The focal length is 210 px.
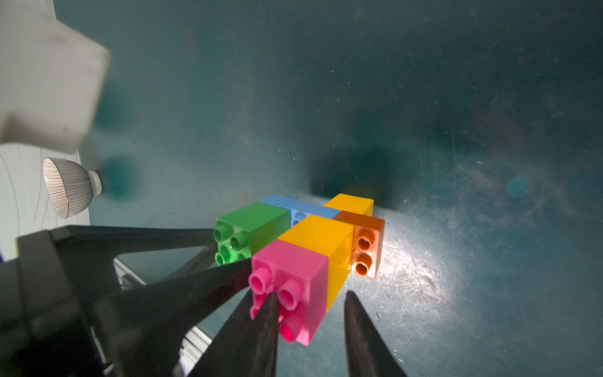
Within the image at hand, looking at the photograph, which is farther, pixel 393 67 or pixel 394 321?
pixel 394 321

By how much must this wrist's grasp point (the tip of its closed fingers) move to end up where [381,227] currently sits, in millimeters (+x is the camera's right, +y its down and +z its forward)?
(45, -28, 31)

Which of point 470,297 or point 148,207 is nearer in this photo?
point 470,297

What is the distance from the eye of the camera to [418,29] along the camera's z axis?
14.7 cm

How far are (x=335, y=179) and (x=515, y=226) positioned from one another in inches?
5.01

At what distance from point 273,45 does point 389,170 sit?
0.15 m

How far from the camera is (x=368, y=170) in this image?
17.8cm

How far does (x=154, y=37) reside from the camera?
0.28 metres

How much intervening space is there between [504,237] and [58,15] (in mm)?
735

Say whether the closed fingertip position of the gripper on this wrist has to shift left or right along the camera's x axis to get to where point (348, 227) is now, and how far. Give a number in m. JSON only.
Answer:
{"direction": "right", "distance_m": 0.025}

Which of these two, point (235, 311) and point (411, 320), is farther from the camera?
point (411, 320)

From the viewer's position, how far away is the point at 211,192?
27.9cm

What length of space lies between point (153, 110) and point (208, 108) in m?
0.12

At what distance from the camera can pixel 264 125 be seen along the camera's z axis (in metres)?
0.22

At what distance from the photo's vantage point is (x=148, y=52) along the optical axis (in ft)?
0.96

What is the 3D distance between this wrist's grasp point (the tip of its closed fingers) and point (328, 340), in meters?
0.17

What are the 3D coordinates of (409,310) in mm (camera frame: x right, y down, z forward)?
(90, 100, 183)

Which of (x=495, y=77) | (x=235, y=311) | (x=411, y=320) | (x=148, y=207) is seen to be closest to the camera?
(x=235, y=311)

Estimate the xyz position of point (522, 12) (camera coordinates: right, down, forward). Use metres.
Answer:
(0.127, -0.094, 0.123)

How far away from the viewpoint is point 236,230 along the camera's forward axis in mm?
129

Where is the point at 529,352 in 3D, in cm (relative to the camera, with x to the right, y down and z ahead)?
(15.8, 11.0, 14.9)

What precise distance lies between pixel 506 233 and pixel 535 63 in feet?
0.33

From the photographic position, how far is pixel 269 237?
136 millimetres

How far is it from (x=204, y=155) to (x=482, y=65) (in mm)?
282

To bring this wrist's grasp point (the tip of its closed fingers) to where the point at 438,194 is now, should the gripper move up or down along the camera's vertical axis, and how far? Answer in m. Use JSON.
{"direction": "up", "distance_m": 0.045}

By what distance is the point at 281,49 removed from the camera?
0.20 meters

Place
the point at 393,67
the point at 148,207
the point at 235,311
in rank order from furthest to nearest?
the point at 148,207 > the point at 393,67 > the point at 235,311
